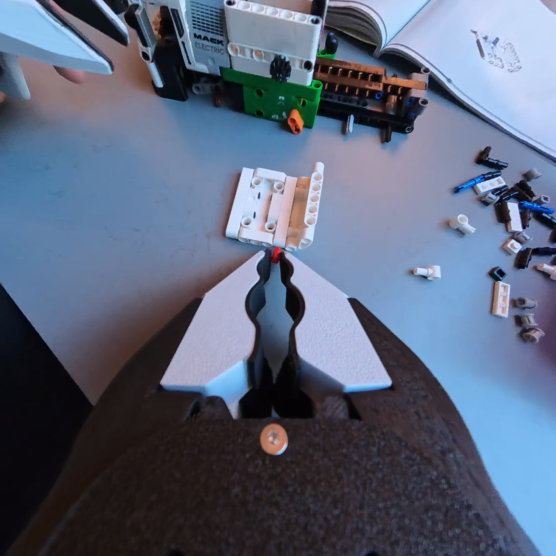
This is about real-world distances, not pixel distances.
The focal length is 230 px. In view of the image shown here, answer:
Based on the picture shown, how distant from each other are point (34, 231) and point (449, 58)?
0.357 m

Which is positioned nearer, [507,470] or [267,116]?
[507,470]

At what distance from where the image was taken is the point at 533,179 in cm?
19.0

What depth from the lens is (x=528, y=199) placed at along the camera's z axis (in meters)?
0.179

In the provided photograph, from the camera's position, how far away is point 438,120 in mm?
202

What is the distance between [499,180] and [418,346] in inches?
6.04

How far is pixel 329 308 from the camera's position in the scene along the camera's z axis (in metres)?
0.090

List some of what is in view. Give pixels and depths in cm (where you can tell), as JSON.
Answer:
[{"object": "small red pin", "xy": [275, 258]}, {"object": "white subassembly", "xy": [275, 204], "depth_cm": 16.1}]

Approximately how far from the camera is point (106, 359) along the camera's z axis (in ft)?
0.442

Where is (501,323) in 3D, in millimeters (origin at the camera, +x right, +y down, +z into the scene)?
(150, 30, 156)

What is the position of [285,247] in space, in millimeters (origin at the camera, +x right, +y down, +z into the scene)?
(5, -20, 156)

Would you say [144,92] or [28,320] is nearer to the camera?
[28,320]

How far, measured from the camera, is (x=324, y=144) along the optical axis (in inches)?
7.38

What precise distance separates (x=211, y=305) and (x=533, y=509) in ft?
0.675

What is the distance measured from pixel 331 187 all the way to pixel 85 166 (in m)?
0.179

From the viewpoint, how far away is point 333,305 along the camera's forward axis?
0.302 feet

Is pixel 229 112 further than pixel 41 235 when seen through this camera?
Yes

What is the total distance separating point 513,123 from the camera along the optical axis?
20.3 cm
